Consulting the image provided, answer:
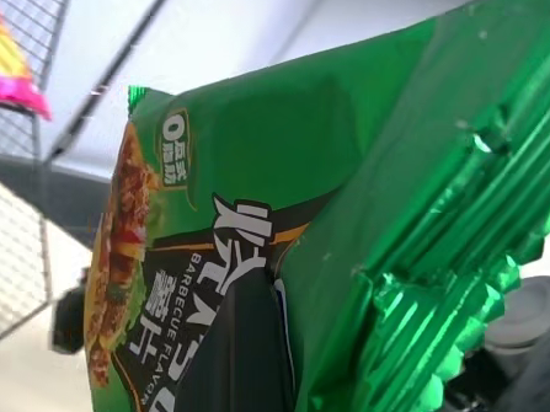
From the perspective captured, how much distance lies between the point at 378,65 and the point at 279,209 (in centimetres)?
3.3

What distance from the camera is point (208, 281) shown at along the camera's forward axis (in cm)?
11.7

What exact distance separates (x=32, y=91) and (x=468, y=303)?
0.379 m

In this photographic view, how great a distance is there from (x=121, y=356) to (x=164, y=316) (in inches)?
1.11

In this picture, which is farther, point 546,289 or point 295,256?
point 546,289

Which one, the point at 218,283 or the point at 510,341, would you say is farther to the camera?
the point at 510,341

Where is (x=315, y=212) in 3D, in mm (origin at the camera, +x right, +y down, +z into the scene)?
(7, 1, 88)

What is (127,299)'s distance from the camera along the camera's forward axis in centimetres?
14.9

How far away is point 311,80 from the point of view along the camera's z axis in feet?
0.303

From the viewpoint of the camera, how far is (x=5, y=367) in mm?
401

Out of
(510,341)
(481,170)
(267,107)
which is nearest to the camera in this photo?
(481,170)

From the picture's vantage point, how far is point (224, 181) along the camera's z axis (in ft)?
0.376

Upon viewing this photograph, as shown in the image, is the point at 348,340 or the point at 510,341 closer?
the point at 348,340

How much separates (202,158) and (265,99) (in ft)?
0.088

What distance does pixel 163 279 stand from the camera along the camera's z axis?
133 mm

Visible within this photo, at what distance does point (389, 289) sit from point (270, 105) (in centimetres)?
5.5

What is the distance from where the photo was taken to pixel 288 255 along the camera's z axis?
0.086 m

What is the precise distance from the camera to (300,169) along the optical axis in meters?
0.095

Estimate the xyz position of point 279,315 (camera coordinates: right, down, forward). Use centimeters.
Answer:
(0.1, 1.7, 7.6)

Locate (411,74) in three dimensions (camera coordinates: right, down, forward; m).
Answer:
(0.021, -0.020, 0.077)

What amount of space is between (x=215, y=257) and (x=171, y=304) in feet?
0.076

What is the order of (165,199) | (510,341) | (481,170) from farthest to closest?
(510,341)
(165,199)
(481,170)

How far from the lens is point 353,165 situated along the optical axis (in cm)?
8.2
